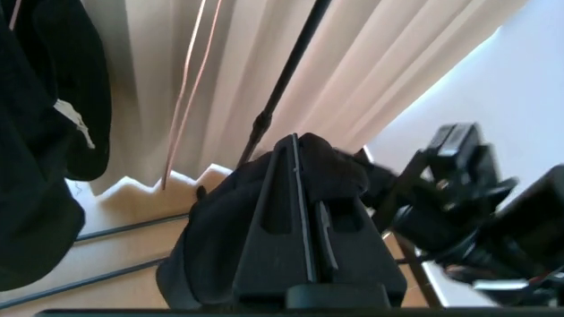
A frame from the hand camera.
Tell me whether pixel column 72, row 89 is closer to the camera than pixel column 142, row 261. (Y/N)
Y.
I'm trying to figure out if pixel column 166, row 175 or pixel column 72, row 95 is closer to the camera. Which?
pixel column 72, row 95
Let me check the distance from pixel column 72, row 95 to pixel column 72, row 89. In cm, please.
1.1
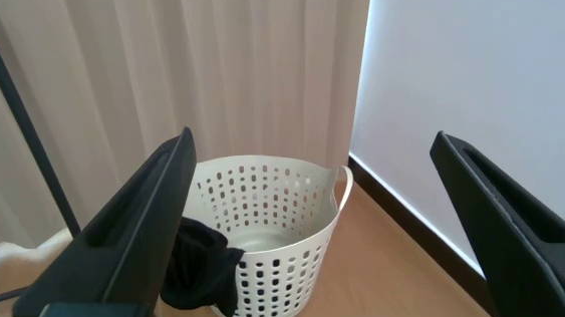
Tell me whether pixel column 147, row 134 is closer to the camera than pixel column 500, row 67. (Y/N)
N.
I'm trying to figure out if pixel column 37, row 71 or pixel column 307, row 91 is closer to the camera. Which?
pixel column 37, row 71
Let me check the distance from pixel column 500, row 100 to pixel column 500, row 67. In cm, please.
7.6
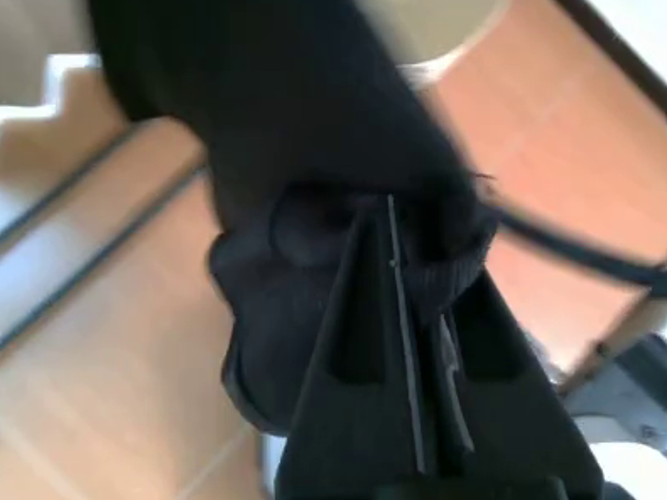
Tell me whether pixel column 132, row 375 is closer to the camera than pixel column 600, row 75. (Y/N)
Y.
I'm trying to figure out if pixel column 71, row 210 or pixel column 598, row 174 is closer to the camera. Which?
pixel column 71, row 210
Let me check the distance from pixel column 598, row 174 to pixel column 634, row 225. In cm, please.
16.7
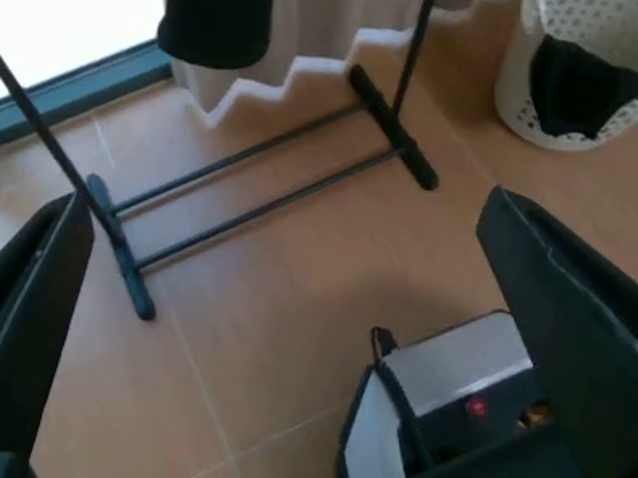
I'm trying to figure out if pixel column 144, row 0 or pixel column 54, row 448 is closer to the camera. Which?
pixel column 54, row 448
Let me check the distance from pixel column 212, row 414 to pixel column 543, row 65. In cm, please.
99.3
